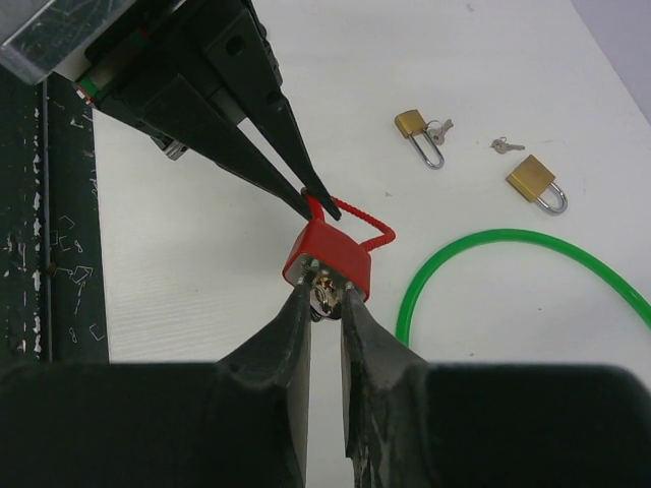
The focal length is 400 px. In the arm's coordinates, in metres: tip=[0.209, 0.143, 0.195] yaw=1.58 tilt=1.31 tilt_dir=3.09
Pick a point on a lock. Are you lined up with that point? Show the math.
Lock: at (530, 178)
Spot straight below the gripper: (325, 300)
Offset right in the picture ~ 0.267 m
Offset up in the picture ~ 0.210 m
Picture right, in the arm's axes = (cos(yaw), sin(yaw)) = (cos(1.58), sin(1.58)) = (-0.009, 1.000)
Picture up, in the arm's axes = (-sin(yaw), cos(yaw)) = (-1.000, -0.009)
Move = offset right * picture right + offset up * picture up = 0.267 * (-0.009, 1.000) + 0.210 * (-1.000, -0.009) = (-0.212, 0.265) m
New position = tip + move = (0.209, 0.143) + (-0.212, 0.265) = (-0.003, 0.408) m
Distance to move = sqrt((-0.212)**2 + 0.265**2) = 0.339 m
Lined up (within 0.02 m)? 0.339 >= 0.02, so no
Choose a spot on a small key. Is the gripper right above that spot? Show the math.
Small key: at (500, 144)
Spot straight below the gripper: (325, 300)
Offset right in the picture ~ 0.246 m
Offset up in the picture ~ 0.261 m
Picture right, in the arm's axes = (cos(yaw), sin(yaw)) = (cos(1.58), sin(1.58)) = (-0.009, 1.000)
Picture up, in the arm's axes = (-sin(yaw), cos(yaw)) = (-1.000, -0.009)
Move = offset right * picture right + offset up * picture up = 0.246 * (-0.009, 1.000) + 0.261 * (-1.000, -0.009) = (-0.263, 0.244) m
New position = tip + move = (0.209, 0.143) + (-0.263, 0.244) = (-0.054, 0.387) m
Distance to move = sqrt((-0.263)**2 + 0.244**2) = 0.359 m
Lined up (within 0.02 m)? 0.359 >= 0.02, so no
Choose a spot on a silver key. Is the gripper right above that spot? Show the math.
Silver key: at (437, 132)
Spot straight below the gripper: (325, 300)
Offset right in the picture ~ 0.164 m
Offset up in the picture ~ 0.259 m
Picture right, in the arm's axes = (cos(yaw), sin(yaw)) = (cos(1.58), sin(1.58)) = (-0.009, 1.000)
Picture up, in the arm's axes = (-sin(yaw), cos(yaw)) = (-1.000, -0.009)
Move = offset right * picture right + offset up * picture up = 0.164 * (-0.009, 1.000) + 0.259 * (-1.000, -0.009) = (-0.260, 0.162) m
New position = tip + move = (0.209, 0.143) + (-0.260, 0.162) = (-0.051, 0.305) m
Distance to move = sqrt((-0.260)**2 + 0.162**2) = 0.306 m
Lined up (within 0.02 m)? 0.306 >= 0.02, so no
